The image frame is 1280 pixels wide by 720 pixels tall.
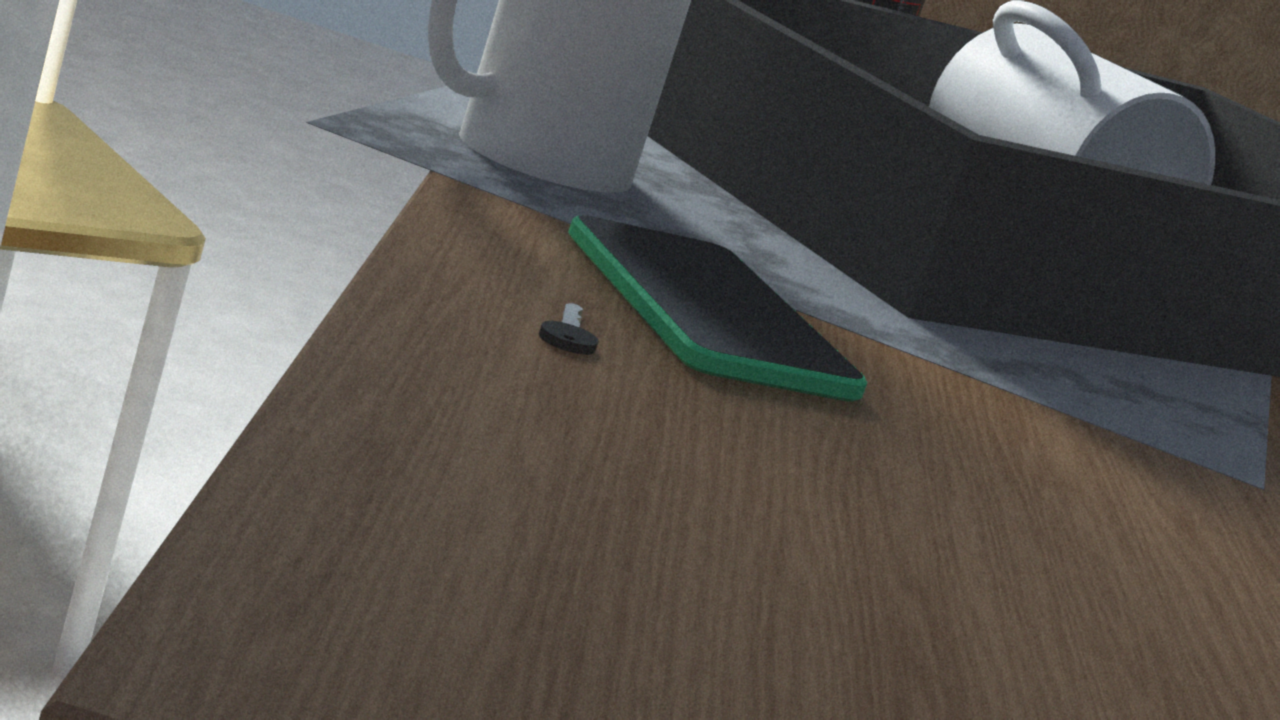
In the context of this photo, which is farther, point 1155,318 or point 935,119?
point 1155,318

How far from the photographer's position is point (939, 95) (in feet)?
3.83

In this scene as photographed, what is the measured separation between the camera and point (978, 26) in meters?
1.58

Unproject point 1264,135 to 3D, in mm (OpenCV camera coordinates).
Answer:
(346, -124, 1287)

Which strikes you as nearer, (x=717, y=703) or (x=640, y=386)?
(x=717, y=703)

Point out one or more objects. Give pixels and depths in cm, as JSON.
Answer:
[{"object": "phone", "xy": [715, 310], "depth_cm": 80.2}]

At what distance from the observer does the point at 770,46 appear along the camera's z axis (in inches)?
40.05

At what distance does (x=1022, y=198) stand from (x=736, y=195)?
0.15 m

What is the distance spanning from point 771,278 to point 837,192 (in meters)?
0.07

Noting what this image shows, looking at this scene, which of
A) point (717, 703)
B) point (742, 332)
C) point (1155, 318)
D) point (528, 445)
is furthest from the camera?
point (1155, 318)

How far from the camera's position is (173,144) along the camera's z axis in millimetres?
4191

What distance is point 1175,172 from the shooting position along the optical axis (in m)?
1.14

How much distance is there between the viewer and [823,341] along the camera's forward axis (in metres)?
0.81

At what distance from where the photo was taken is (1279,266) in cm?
100.0

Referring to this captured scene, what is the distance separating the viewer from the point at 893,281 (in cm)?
92.6

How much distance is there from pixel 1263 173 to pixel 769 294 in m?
0.54

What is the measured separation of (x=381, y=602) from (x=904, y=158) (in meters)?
0.47

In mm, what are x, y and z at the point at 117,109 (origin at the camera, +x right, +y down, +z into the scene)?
(-967, -464, 4300)
